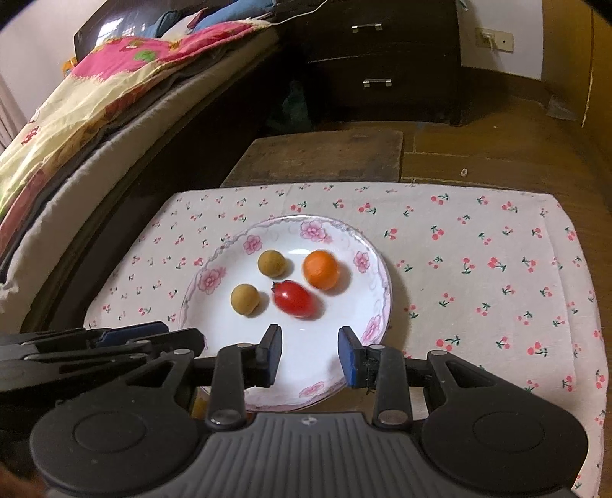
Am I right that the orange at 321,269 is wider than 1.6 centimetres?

yes

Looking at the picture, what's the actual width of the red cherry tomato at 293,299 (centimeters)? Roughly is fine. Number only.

3

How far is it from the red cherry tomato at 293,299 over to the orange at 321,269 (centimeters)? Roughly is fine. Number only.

3

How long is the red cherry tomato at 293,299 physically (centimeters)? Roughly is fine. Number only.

4

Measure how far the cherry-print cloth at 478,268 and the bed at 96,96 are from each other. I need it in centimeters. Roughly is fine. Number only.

69

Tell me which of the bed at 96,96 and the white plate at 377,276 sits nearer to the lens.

white plate

